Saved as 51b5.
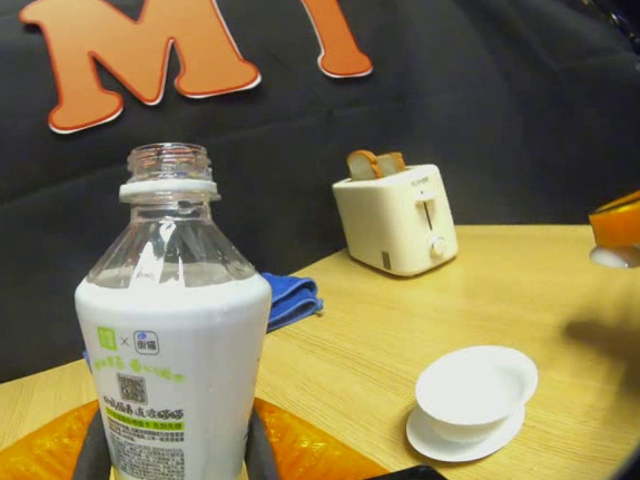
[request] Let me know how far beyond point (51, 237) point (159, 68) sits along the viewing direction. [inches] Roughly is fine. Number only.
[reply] 3
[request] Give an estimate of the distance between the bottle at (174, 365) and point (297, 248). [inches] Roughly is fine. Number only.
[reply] 23
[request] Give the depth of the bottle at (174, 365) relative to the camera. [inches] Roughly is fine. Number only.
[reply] 3
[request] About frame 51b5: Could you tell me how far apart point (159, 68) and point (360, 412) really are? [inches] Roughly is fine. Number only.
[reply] 23
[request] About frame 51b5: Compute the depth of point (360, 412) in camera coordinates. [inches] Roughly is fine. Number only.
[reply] 10
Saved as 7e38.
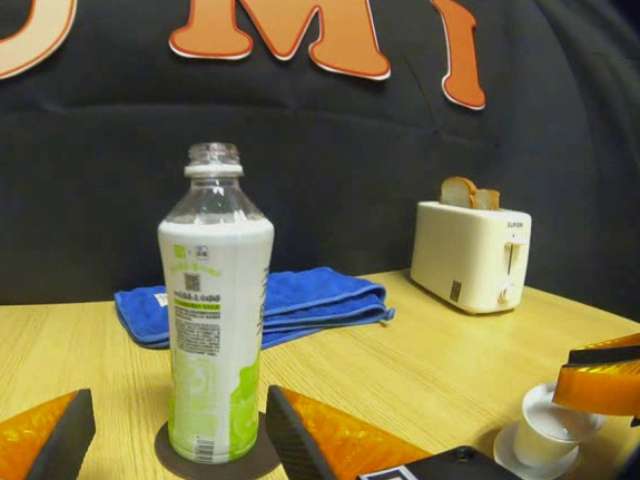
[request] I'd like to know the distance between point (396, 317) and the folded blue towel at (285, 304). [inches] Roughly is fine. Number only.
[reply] 6
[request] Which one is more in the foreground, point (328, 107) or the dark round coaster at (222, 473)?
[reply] dark round coaster at (222, 473)
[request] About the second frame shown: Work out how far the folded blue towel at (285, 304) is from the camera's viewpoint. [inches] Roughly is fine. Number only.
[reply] 16
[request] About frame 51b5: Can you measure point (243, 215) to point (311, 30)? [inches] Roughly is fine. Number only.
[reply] 17
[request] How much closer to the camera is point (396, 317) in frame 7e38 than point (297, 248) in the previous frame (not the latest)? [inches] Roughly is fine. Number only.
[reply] 8
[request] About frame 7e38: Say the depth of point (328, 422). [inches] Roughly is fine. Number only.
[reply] 5
